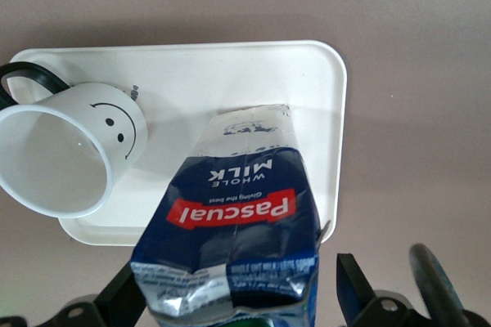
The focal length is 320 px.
After going 22 centimeters forward, am I still short of the tray seen at <245, 78>? Yes or no? No.
Would the gripper have to move left or right to meet the cup seen at <69, 151>? Left.
how far in front of the tool tip is the cup seen at <69, 151>, along the approach
Give it in cm. The cup seen at <69, 151>: 13.1 centimeters.
From fingertips to the dark-blue milk carton seen at <233, 208>, what's the distance, in cm? Close to 4.2 centimeters.
Is the robot's tool lined up with the tray seen at <245, 78>, allowing 4 centimeters of error? Yes or no? No.
